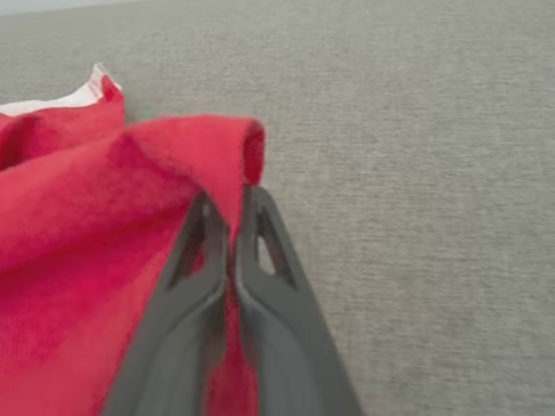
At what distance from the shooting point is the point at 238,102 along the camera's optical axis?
254 mm

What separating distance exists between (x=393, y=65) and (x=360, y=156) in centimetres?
7.0

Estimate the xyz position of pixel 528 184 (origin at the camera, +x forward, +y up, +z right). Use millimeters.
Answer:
(195, 8, 86)

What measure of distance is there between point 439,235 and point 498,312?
0.032 metres

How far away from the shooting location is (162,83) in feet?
0.905

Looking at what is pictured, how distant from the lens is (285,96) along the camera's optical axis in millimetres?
253

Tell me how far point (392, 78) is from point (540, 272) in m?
0.118

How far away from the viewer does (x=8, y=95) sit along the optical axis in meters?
0.288

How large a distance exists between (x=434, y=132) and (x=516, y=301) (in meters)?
0.081

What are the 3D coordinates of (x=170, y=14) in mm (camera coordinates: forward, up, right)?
(358, 127, -71)

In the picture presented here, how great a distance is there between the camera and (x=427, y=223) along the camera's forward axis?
187mm

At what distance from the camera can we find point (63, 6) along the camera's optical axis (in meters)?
0.595

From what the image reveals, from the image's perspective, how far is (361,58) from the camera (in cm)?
27.1

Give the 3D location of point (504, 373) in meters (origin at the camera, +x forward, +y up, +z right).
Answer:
(0.150, -0.043, 0.059)

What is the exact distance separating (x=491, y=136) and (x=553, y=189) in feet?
0.110

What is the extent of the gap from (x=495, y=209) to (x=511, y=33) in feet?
0.415

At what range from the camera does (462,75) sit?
0.813 feet

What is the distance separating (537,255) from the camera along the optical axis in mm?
174
